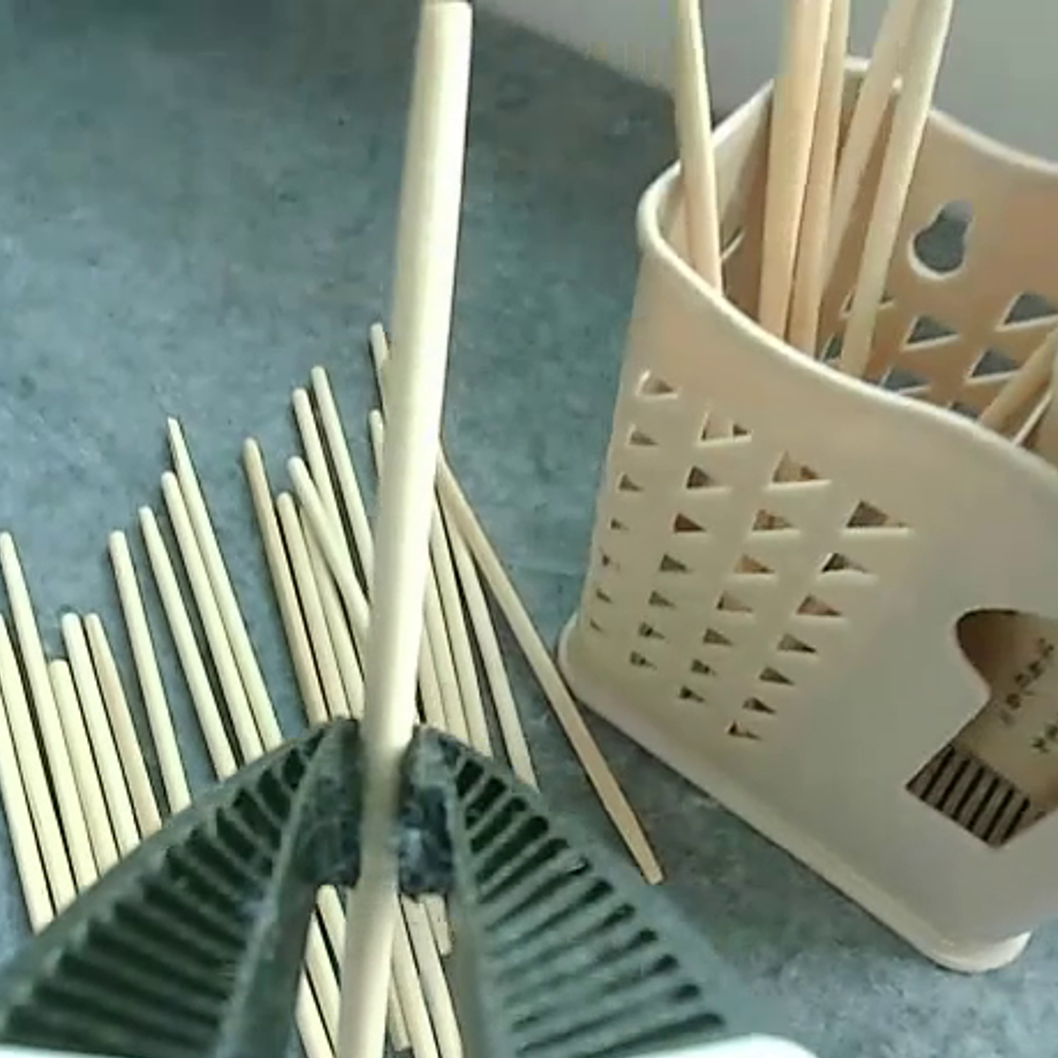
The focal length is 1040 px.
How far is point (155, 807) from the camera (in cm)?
28.2
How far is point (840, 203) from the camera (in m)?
0.216
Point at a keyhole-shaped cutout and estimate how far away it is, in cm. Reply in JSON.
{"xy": [939, 247], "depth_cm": 41.4}
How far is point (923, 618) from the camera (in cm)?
19.2
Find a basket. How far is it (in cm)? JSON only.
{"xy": [791, 565], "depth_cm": 20.7}
